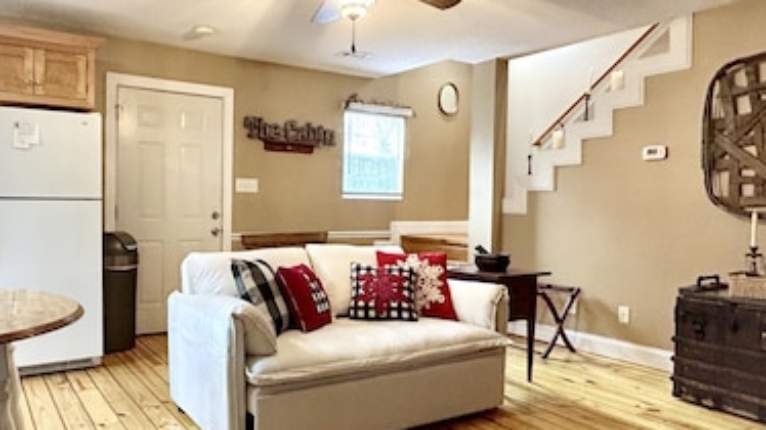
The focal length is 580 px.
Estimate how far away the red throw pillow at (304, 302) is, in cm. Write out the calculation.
Opposite edges: (294, 265), (317, 330)
True size ~ 34.6 cm
Size in the image = sqrt((317 - 294)**2 + (330 - 265)**2) = 69 px
Depth = focal length * true size / size in the image = 580 * 34.6 / 69 = 290.8 cm
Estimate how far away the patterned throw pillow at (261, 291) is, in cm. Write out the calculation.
Opposite edges: (246, 258), (278, 334)
True size ~ 40.4 cm
Size in the image = sqrt((278 - 246)**2 + (334 - 258)**2) = 82 px
Depth = focal length * true size / size in the image = 580 * 40.4 / 82 = 285.8 cm
